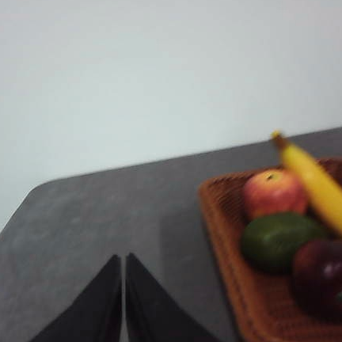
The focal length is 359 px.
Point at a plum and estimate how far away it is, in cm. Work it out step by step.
Pixel: (332, 277)
Edges: (330, 240), (330, 321)
Span in the image = 321 - 240 = 81 px
Actual span ≈ 6.3 cm
Depth = focal length · actual span / span in the image = 359 · 6.3 / 81 = 27.9 cm
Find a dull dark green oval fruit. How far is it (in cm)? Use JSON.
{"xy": [276, 240], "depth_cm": 34.0}
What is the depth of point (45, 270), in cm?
47.6
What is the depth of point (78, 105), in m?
0.729
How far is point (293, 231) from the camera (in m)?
0.340
